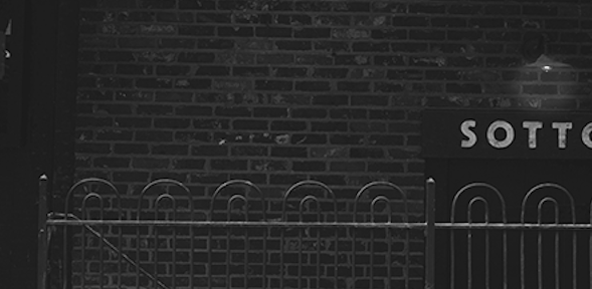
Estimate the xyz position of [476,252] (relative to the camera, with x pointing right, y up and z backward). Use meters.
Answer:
(1.19, -0.71, -6.72)

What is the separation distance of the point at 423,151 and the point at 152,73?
6.01 ft

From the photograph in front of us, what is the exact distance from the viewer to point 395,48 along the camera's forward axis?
6.55 meters

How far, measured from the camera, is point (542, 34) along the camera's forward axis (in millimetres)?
6569

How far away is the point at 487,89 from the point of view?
6593mm

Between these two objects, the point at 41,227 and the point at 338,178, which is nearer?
the point at 41,227

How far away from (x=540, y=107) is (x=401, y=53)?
0.98m

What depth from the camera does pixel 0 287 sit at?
21.6 feet

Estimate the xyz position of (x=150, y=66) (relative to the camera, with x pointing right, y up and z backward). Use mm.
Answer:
(-949, 507, -6513)

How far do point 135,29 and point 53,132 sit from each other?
869 millimetres

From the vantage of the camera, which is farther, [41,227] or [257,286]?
[257,286]

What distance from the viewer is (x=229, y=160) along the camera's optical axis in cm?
654

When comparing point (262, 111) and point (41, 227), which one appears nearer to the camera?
point (41, 227)

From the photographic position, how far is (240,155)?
21.5 feet

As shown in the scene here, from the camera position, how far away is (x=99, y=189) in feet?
21.4

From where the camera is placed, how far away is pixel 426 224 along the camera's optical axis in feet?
16.5

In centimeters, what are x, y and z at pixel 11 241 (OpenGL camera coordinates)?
(-186, -63, -658)

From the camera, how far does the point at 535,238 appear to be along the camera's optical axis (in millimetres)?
6755

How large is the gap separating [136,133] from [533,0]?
273 centimetres

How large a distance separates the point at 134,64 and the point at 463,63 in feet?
7.05

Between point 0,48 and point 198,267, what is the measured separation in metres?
1.93
